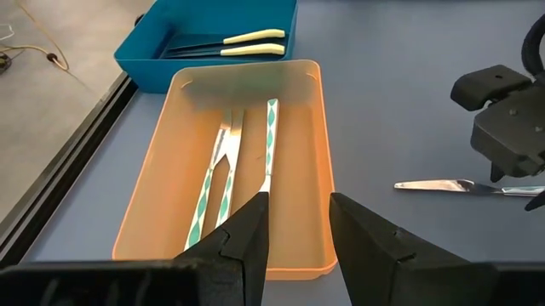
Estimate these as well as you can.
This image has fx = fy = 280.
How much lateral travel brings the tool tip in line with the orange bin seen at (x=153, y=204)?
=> 13.6cm left.
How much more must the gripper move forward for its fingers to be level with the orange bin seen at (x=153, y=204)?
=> 15.3cm.
